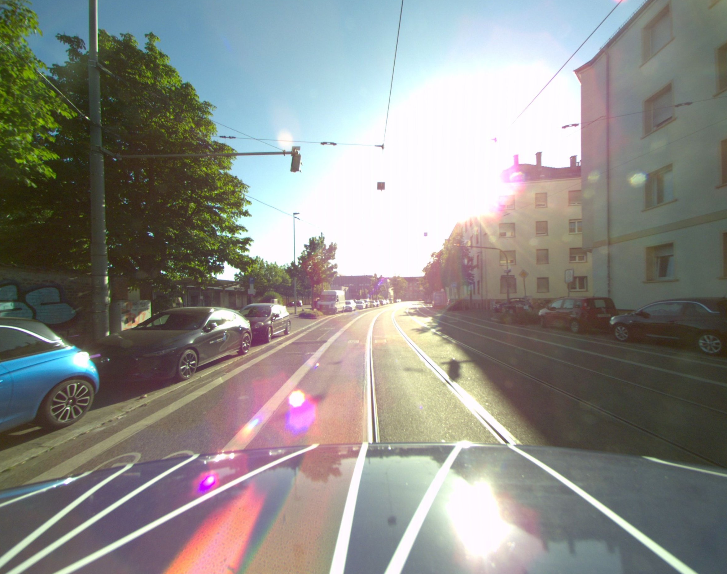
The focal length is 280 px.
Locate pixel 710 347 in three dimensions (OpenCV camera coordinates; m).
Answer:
(8.74, 1.54, 6.97)

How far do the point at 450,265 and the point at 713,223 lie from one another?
23.4 m

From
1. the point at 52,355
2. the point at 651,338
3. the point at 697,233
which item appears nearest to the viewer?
the point at 52,355

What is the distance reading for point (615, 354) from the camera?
25.6ft

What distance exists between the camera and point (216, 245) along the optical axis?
1117 cm

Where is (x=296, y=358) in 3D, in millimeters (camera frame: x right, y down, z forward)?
(-1998, 2126, 8256)

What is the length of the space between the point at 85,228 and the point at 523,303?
3035cm

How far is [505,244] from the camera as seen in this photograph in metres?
32.2

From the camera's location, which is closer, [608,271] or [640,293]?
[640,293]

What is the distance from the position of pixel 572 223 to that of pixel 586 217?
20.0 meters

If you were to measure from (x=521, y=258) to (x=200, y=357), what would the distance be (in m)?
33.8

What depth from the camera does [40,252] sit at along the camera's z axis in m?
9.13

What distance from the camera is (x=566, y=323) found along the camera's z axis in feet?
39.9

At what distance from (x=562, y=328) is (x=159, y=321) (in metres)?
16.4

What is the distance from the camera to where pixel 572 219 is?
102 ft

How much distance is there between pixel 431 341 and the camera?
10.4 meters

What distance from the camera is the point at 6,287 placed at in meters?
6.06

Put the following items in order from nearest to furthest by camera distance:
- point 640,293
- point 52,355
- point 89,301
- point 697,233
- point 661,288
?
point 52,355 → point 89,301 → point 697,233 → point 661,288 → point 640,293

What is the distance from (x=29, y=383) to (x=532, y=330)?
16056mm

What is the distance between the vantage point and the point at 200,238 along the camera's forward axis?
1050 centimetres

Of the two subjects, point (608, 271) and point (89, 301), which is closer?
point (89, 301)

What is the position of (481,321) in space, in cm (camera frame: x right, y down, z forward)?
(783, 233, 1865)

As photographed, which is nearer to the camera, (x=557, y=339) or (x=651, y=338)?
(x=651, y=338)
